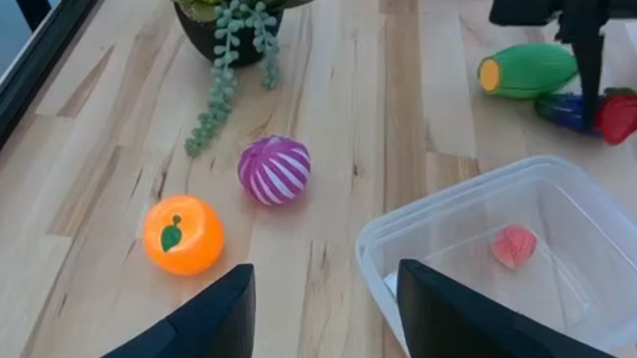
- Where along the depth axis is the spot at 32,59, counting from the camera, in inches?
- approx. 15.9 inches
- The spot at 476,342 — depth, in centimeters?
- approx. 7.0 centimeters
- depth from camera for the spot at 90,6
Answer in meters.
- approx. 0.476 meters
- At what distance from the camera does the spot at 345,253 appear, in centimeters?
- approx. 31.9 centimeters
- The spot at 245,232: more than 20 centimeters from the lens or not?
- yes
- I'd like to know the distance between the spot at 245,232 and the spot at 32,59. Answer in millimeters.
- approx. 280 millimeters
